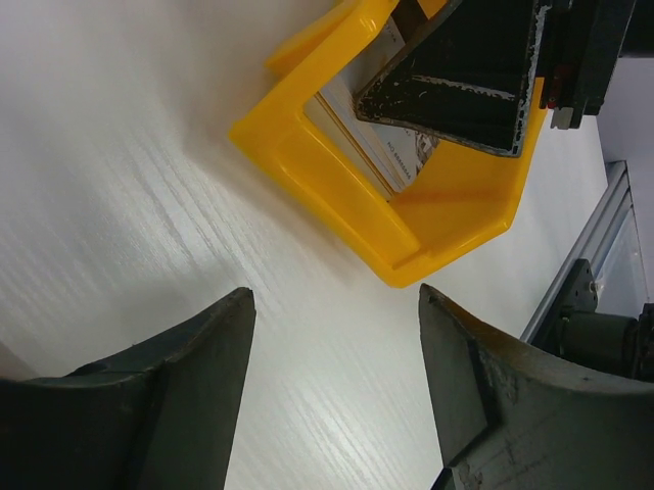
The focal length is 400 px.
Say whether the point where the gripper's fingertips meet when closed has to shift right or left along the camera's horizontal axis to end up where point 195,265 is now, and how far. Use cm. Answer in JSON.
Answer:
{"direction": "left", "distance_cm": 5.9}

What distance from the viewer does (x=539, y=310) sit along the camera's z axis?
39.6 cm

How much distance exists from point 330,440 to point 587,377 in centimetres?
18.6

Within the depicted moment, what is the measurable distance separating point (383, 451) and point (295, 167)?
0.192 meters

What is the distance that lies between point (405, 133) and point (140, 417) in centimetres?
19.4

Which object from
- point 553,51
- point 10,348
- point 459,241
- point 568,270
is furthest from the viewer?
point 568,270

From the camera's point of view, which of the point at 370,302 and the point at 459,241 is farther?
the point at 370,302

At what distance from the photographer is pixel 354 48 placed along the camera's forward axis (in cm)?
14.0

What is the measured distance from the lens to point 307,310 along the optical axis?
211 millimetres

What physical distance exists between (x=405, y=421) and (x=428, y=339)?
0.163 metres

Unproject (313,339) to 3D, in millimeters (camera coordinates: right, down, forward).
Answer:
(-10, 50, 214)

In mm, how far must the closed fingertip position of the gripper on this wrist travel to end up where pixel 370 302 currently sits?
96

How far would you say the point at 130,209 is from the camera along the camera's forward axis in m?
0.153

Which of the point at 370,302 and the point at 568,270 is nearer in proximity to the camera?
the point at 370,302

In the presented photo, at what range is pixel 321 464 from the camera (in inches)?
8.65

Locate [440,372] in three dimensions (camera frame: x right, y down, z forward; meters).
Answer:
(0.031, 0.037, 0.115)

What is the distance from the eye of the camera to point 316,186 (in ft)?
0.577

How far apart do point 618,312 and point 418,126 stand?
0.552 metres

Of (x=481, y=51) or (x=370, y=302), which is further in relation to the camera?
(x=370, y=302)

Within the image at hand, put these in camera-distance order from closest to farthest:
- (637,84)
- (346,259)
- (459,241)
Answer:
1. (459,241)
2. (346,259)
3. (637,84)

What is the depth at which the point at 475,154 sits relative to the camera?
0.218 meters

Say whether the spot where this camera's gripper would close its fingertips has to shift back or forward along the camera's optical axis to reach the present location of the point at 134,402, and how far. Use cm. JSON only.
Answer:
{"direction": "back", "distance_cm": 8.7}

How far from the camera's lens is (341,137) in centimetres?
19.5

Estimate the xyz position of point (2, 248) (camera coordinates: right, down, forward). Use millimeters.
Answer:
(-108, 1, 129)

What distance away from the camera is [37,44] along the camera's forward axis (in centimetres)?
13.3

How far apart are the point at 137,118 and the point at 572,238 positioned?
462 millimetres

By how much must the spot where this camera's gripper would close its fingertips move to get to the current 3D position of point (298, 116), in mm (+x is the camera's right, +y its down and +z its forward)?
(-14, -69, 4)
